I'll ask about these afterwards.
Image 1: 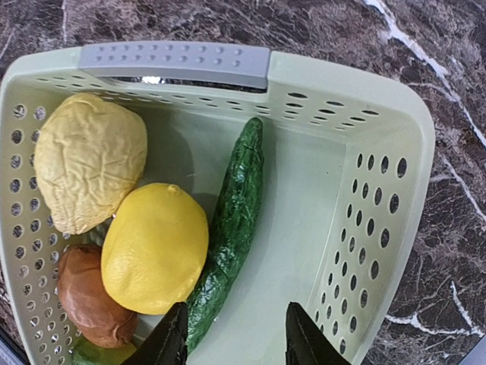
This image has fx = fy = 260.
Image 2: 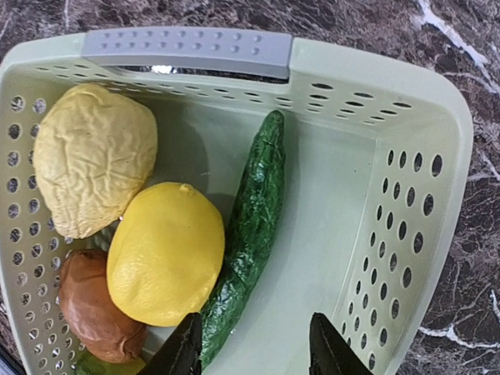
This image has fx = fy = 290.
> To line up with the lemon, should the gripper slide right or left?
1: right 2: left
2
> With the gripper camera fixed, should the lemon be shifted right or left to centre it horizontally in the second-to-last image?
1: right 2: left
1
